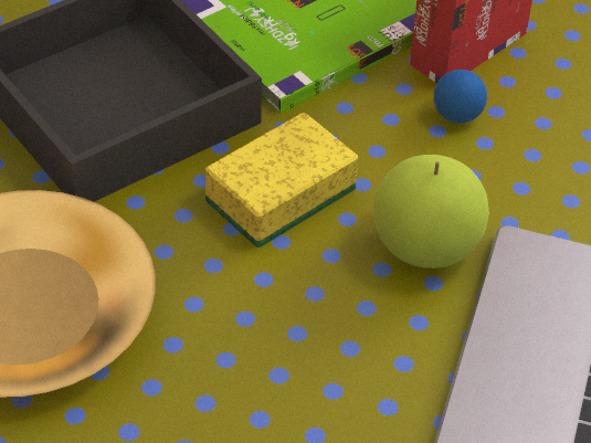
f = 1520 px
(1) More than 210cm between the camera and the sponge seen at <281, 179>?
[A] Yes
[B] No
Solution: [B]
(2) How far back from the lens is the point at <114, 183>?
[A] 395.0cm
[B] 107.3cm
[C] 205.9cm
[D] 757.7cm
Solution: [B]
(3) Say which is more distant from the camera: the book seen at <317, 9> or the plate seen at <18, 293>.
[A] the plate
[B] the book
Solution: [B]
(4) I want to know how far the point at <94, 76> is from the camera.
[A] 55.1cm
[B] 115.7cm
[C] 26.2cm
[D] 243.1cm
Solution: [B]
